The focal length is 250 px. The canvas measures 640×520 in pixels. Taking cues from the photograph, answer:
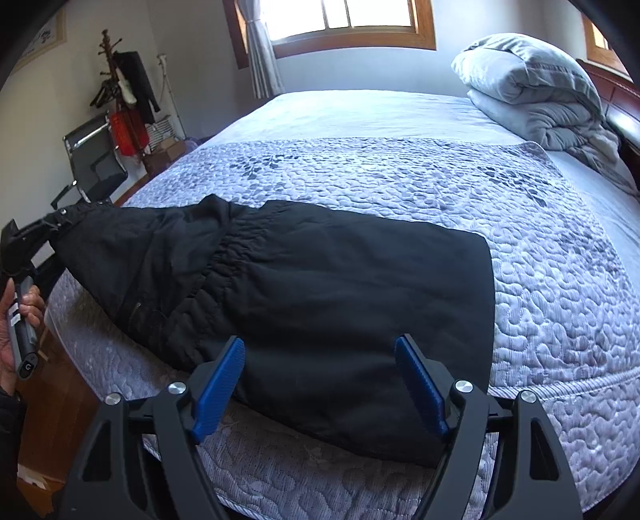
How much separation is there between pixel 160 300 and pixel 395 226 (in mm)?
256

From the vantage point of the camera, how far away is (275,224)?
0.255m

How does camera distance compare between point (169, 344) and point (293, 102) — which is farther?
point (293, 102)

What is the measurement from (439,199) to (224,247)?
0.311m

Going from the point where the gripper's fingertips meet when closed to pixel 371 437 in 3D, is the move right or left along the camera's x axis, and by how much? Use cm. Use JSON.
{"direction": "right", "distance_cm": 3.0}

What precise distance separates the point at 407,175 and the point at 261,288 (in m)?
0.350

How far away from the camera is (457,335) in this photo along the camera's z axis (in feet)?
0.508

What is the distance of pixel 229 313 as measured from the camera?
0.196 metres

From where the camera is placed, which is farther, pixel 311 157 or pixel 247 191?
pixel 311 157

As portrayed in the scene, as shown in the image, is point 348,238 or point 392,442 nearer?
point 392,442

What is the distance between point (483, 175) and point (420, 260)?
1.175ft

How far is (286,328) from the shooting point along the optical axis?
0.581 ft

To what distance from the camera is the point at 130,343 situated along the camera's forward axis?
0.234m

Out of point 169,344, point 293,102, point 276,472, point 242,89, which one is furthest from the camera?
point 242,89

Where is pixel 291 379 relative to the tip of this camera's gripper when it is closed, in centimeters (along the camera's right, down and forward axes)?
(-2.0, 3.5, 2.3)

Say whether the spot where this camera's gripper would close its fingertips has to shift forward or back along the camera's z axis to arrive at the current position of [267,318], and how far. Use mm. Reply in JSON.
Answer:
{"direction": "forward", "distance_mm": 55}

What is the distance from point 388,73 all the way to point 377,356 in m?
2.019

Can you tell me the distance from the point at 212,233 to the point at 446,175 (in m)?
0.414

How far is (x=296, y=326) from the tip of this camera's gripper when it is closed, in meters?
0.051

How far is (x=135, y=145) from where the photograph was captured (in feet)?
4.727

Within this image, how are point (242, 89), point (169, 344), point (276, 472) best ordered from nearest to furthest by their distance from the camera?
point (276, 472), point (169, 344), point (242, 89)

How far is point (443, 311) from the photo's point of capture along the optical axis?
168 mm

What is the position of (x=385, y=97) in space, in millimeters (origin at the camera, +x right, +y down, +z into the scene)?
(326, -871, 965)

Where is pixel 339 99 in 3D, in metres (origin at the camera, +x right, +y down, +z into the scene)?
(0.097, -0.841, 0.980)

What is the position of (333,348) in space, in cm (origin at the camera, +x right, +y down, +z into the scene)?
(1.0, 5.2, 16.3)

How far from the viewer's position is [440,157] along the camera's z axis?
0.461 metres

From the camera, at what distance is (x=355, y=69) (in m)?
1.399
